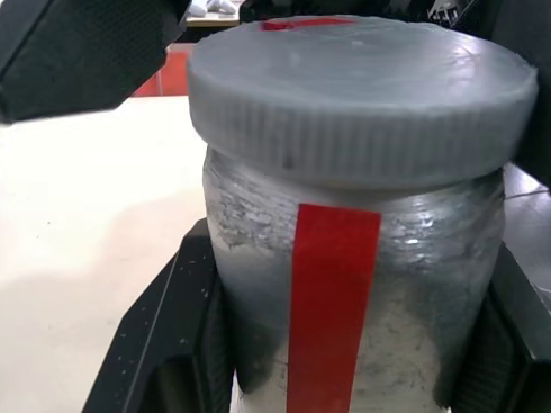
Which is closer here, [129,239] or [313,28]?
[313,28]

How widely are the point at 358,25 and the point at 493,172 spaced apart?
0.118 ft

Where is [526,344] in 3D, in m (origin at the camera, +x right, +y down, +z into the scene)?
(0.033, 0.018, 0.056)

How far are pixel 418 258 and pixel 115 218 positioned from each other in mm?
289

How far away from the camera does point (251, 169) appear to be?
0.056 meters

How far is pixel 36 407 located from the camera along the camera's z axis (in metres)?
0.188

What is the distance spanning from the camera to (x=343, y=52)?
63 millimetres

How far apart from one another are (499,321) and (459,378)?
0.016 meters

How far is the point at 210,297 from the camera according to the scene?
65 mm

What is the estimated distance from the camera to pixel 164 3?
94mm

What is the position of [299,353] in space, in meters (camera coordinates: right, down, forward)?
(0.003, 0.021, 0.064)

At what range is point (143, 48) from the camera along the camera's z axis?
0.291 ft

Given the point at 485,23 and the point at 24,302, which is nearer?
the point at 485,23

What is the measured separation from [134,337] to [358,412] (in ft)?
0.115

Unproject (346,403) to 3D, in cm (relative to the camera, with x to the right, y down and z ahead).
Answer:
(1.1, 3.0, 6.6)

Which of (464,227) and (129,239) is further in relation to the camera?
(129,239)

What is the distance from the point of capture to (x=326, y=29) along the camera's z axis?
0.072m

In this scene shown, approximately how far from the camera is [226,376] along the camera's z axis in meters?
0.072

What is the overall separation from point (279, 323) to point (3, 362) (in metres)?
0.199

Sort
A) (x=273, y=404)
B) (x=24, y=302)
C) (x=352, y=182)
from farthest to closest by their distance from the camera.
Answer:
(x=24, y=302) → (x=273, y=404) → (x=352, y=182)

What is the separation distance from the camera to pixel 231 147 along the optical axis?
0.182 feet

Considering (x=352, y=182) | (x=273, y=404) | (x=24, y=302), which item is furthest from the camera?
(x=24, y=302)

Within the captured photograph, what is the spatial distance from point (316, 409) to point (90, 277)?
22.3 cm
